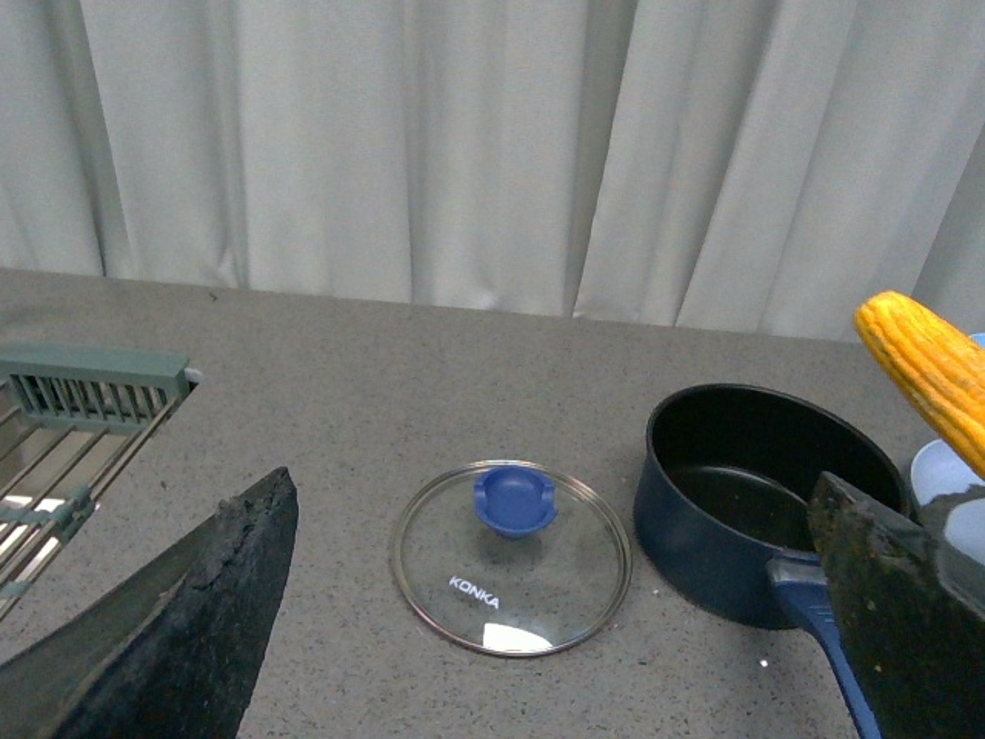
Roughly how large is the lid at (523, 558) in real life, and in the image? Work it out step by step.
True span: about 16.8 cm
Opposite edges: (393, 558), (630, 558)
Apparent span = 630 - 393 = 237 px
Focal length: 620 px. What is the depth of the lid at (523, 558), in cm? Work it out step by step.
Depth = focal length * true span / apparent span = 620 * 16.8 / 237 = 43.9 cm
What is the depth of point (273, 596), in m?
0.090
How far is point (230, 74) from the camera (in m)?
0.633
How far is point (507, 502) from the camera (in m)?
0.423
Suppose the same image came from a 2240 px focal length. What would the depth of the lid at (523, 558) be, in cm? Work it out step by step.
Depth = focal length * true span / apparent span = 2240 * 16.8 / 237 = 158.8 cm
